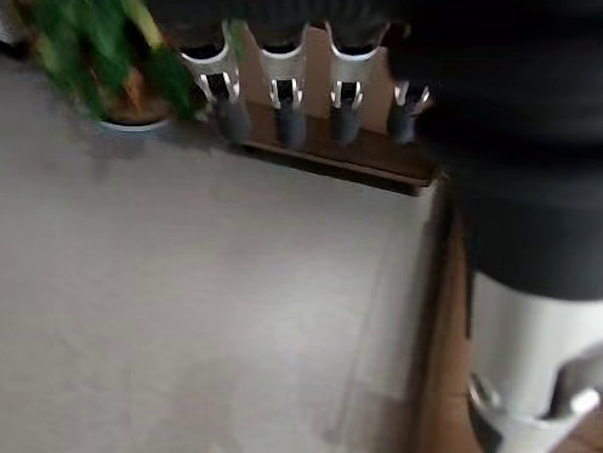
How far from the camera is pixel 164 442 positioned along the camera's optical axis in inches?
24.00

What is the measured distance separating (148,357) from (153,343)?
28 millimetres

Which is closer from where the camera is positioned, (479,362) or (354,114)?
(479,362)

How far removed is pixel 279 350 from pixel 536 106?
0.702 m

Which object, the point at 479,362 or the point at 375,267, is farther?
the point at 375,267

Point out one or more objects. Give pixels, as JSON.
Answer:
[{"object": "potted plant", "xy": [94, 24]}]

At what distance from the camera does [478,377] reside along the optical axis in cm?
12.3

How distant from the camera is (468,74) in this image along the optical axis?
0.063 metres

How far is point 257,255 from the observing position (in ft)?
2.705

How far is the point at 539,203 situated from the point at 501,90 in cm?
3.2

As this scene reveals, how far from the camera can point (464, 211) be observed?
96 millimetres

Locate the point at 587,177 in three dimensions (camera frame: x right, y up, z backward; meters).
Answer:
(0.056, 0.009, -0.076)

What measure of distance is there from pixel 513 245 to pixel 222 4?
3.35 inches

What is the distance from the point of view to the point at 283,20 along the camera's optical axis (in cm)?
8.1

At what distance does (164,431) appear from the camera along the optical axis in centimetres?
61.9

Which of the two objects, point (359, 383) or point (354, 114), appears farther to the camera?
point (359, 383)

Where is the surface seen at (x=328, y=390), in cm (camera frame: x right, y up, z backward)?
(4.8, -29.7, -68.0)

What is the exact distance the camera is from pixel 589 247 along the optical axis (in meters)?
0.084
